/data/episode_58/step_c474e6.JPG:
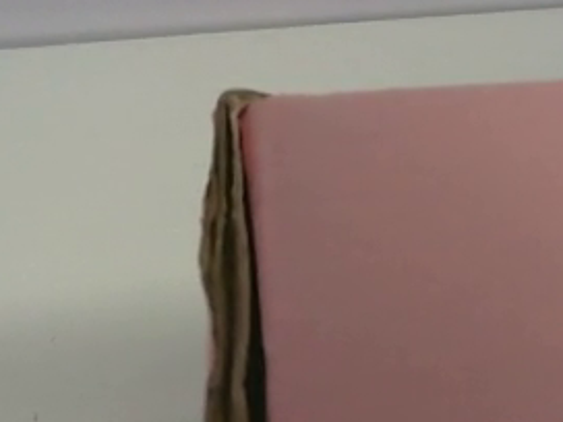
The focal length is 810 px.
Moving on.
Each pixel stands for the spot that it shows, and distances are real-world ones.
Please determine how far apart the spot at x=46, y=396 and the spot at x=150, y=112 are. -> 7.4 inches
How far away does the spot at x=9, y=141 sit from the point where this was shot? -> 16.0 inches
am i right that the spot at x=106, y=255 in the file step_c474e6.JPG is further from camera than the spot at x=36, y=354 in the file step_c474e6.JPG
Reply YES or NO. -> YES
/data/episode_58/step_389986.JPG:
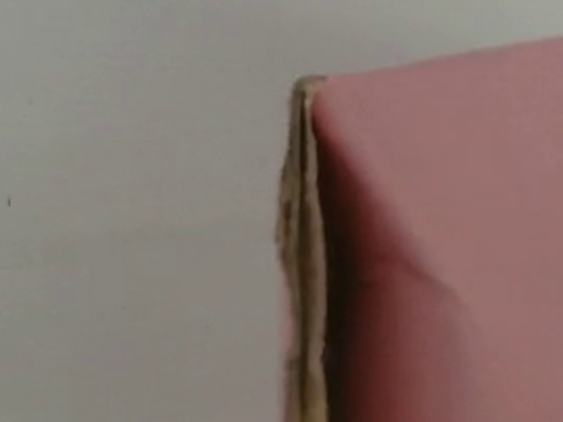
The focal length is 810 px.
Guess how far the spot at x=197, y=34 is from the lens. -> 11.9 inches
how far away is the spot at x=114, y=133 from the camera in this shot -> 10.8 inches
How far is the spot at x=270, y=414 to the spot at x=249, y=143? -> 3.8 inches
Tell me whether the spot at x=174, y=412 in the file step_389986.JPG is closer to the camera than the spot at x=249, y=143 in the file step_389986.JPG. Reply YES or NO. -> YES
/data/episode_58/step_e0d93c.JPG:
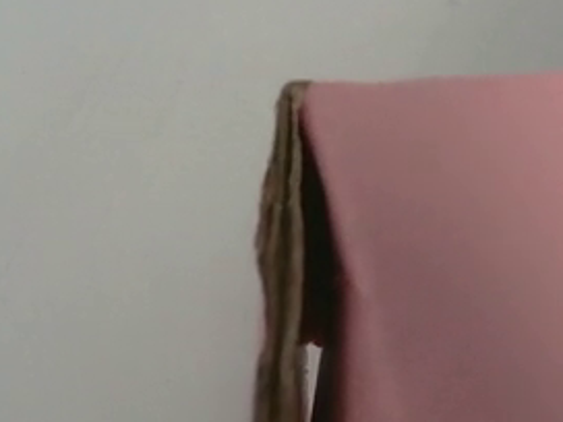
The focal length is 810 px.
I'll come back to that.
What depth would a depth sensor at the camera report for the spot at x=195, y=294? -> 12.9 inches
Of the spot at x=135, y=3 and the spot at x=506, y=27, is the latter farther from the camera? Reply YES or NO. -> NO
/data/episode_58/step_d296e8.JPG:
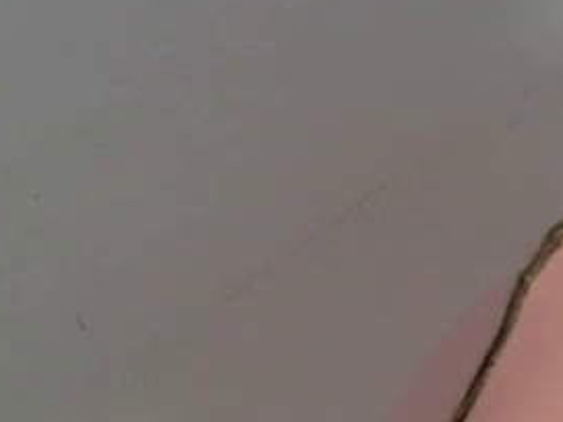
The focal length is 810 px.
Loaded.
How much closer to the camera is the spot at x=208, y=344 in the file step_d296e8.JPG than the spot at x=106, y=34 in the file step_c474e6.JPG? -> 12.0 inches
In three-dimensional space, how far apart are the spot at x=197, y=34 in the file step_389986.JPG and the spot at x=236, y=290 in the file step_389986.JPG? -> 3.9 inches
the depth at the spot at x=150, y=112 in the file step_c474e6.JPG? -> 17.2 inches
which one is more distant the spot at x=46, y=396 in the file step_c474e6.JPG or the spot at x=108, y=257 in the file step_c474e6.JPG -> the spot at x=108, y=257 in the file step_c474e6.JPG
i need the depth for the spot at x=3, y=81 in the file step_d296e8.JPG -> 9.0 inches
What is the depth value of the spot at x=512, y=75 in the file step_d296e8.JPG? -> 10.1 inches
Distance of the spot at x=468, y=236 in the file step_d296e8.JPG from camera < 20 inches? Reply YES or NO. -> YES
